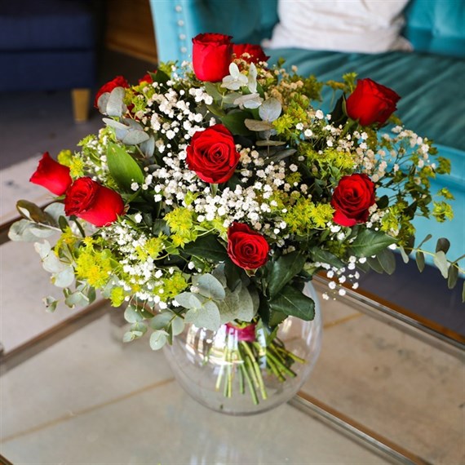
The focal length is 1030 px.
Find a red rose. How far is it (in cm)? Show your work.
Pixel: (93, 202)
Edges: (66, 192), (122, 212)
Size in pixels = √((122 − 66)² + (212 − 192)²) = 59 px
Actual size ≈ 6.2 cm
Depth = focal length × actual size / size in pixels = 1030 × 6.2 / 59 = 108.2 cm
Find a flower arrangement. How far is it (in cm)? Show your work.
Pixel: (232, 197)
Edges: (10, 232), (447, 167)
Size in pixels = √((447 − 10)² + (232 − 167)²) = 442 px
Actual size ≈ 48.7 cm
Depth = focal length × actual size / size in pixels = 1030 × 48.7 / 442 = 113.5 cm
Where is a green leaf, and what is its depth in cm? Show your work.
Pixel: (123, 167)
Edges: (109, 143), (133, 192)
Size in pixels = √((133 − 109)² + (192 − 143)²) = 55 px
Actual size ≈ 5.9 cm
Depth = focal length × actual size / size in pixels = 1030 × 5.9 / 55 = 110.5 cm
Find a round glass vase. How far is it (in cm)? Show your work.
Pixel: (245, 363)
Edges: (175, 376), (319, 348)
Size in pixels = √((319 − 175)² + (376 − 348)²) = 147 px
Actual size ≈ 18.6 cm
Depth = focal length × actual size / size in pixels = 1030 × 18.6 / 147 = 130.3 cm
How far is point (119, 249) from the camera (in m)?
1.129
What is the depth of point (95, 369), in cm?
144.3
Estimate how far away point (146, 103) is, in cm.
116.2
